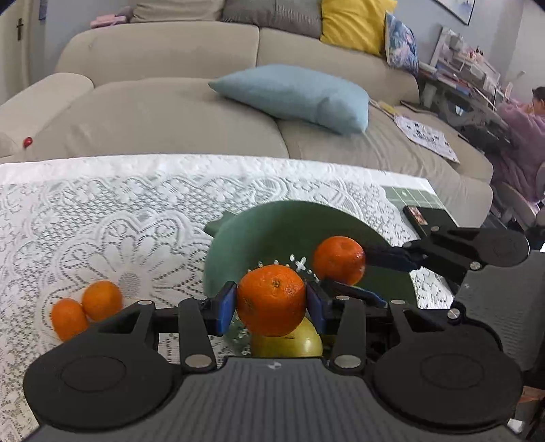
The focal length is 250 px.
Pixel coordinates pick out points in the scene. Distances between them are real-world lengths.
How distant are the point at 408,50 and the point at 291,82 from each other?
1.000 meters

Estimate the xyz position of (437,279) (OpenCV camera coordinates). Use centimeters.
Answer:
(26.4, 8.5, 34.3)

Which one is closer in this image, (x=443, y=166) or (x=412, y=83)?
(x=443, y=166)

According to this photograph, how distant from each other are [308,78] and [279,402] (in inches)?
29.57

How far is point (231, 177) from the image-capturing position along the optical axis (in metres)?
0.422

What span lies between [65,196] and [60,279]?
16.7 centimetres

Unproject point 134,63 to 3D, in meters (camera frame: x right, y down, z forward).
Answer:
(-0.603, -0.713, 0.806)

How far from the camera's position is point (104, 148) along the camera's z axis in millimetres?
429

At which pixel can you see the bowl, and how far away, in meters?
[272,223], 0.270 meters

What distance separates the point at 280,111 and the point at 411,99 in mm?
1074

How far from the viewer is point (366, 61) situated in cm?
104.5

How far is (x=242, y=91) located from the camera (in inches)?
24.42

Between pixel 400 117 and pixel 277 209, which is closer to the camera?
pixel 277 209

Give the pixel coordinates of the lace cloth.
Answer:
(103, 210)

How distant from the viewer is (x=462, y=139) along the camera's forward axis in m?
0.919

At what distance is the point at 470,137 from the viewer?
3.725 ft

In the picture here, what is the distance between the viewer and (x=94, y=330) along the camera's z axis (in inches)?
2.55

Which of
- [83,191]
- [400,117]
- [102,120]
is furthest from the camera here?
[400,117]

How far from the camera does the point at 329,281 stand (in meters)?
0.185
